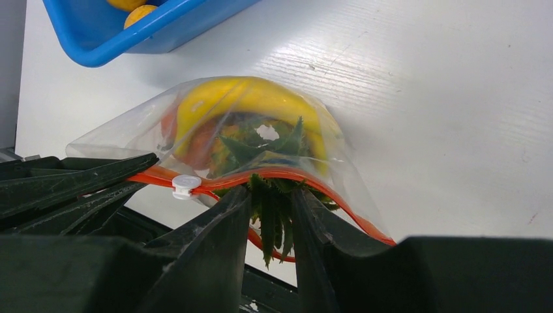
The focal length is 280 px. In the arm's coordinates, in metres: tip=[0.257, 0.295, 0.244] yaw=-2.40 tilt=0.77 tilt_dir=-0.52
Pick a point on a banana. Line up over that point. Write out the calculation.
Banana: pixel (246, 94)
Spot straight below the gripper: (275, 184)
Offset right in the image ~ -0.049 m
Offset up in the image ~ 0.056 m
Image right, in the arm's axes = (cos(yaw), sin(yaw)) = (cos(-2.40), sin(-2.40)) = (-0.737, -0.675)
Image up, in the arm's axes = (-sin(yaw), cos(yaw)) = (0.675, -0.737)
Move = offset right * image right + offset up * image up = -0.049 * (-0.737, -0.675) + 0.056 * (0.675, -0.737) = (0.074, -0.008) m
New position = tip + move = (0.257, 0.295) + (0.074, -0.008) = (0.331, 0.287) m
Length of the move = sqrt(0.074**2 + (-0.008)**2) = 0.074 m
Lined up before the move (within 0.02 m)? 0.074 >= 0.02, so no
